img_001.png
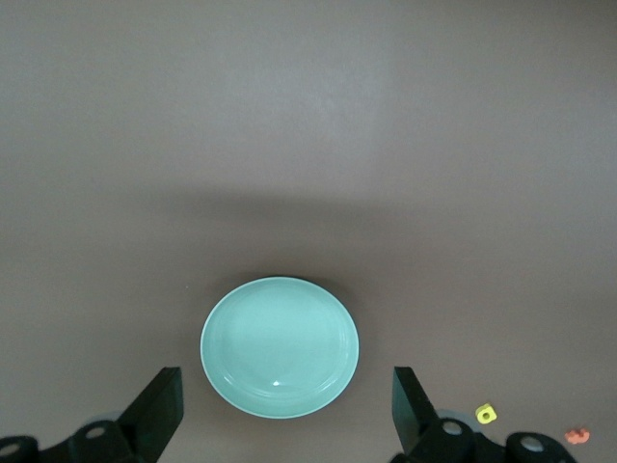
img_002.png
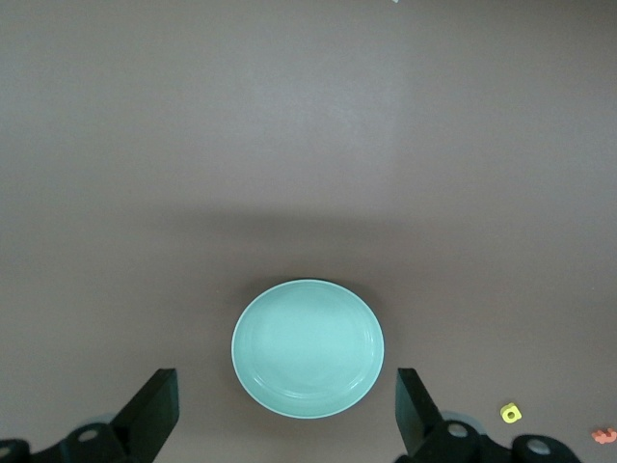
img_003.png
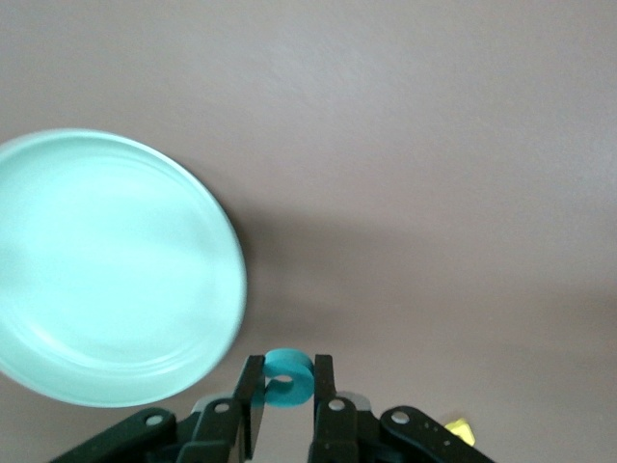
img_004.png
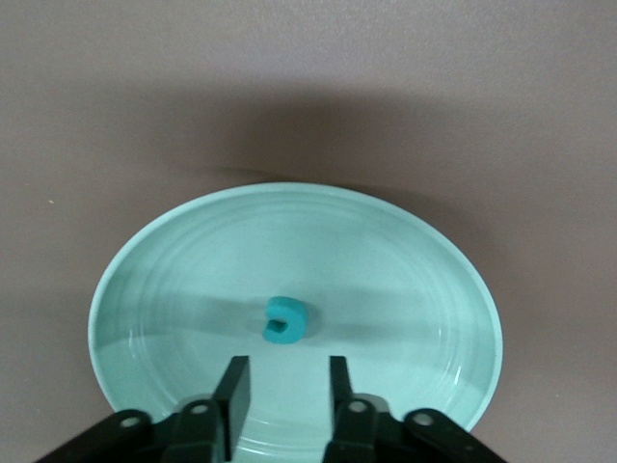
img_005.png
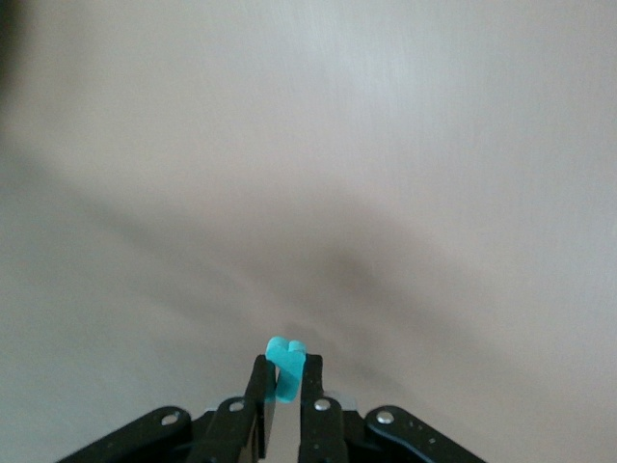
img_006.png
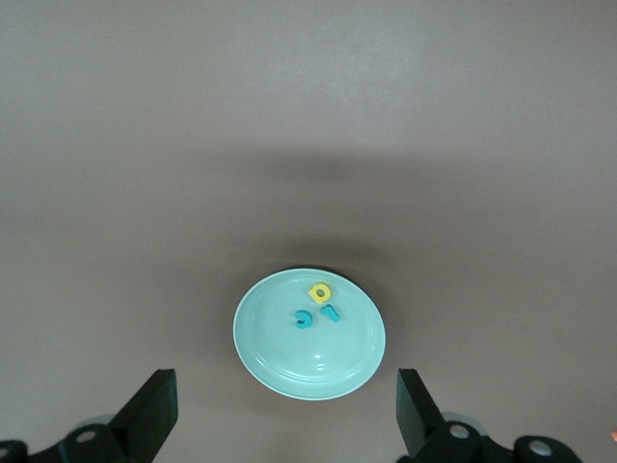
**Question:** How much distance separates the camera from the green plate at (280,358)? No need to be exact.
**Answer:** 52 centimeters from the camera.

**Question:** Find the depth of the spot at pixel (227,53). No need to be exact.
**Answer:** 41 centimeters from the camera.

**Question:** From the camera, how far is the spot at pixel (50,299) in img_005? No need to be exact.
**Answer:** 20 centimeters from the camera.

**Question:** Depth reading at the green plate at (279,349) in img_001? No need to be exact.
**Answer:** It's roughly 49 centimeters from the lens.

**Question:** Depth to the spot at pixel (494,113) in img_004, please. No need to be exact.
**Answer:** It's about 15 centimeters away.

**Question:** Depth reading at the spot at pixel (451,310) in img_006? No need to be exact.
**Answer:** Looks like 48 centimeters.

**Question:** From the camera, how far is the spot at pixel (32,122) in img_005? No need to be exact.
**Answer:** It's 18 centimeters away.

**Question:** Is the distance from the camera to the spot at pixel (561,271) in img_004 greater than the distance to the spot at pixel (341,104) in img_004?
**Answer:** Yes

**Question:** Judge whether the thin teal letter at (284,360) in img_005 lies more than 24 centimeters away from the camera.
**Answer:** No

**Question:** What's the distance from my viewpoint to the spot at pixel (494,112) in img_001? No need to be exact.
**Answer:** Estimated at 43 centimeters.

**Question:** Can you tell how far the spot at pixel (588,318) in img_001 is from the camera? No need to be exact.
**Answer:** Around 50 centimeters.

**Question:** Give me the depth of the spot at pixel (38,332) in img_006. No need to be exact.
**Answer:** Close to 56 centimeters.

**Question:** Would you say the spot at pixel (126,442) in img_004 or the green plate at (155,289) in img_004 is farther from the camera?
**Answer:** The green plate at (155,289) in img_004 sits farther back.

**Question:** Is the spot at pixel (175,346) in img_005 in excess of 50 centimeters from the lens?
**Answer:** No

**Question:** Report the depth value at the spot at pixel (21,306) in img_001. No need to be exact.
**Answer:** The spot at pixel (21,306) in img_001 sits about 47 centimeters away.

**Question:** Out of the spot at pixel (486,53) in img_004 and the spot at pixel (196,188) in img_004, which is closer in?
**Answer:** The spot at pixel (486,53) in img_004 is closer.

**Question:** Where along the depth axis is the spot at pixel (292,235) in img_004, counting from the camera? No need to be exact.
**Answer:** The camera is 17 centimeters from the spot at pixel (292,235) in img_004.

